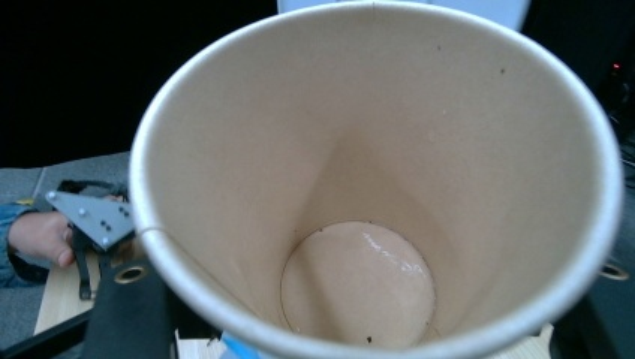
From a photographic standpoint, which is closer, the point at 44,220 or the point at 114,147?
the point at 44,220

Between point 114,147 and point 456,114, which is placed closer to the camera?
point 456,114

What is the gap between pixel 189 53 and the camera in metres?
1.205

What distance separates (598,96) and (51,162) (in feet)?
7.819

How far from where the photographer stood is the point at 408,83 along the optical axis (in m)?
0.113

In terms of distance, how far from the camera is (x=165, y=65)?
121.2 cm

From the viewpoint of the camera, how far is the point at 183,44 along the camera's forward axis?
3.862 feet

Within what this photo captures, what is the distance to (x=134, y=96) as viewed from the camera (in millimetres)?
1260

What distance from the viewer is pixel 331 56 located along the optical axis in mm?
111

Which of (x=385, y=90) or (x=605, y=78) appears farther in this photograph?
(x=605, y=78)

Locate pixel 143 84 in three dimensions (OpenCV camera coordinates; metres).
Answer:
(-0.665, -0.363, 1.239)

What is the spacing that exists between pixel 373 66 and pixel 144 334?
10.2 centimetres

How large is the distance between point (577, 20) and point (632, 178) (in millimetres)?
750

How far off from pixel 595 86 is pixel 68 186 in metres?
1.800

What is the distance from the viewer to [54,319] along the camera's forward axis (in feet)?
1.249

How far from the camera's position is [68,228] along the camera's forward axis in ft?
1.170

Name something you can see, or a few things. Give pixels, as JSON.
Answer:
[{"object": "cup", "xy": [375, 186]}]

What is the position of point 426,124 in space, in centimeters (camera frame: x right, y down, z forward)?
(4.0, -2.0, 11.9)
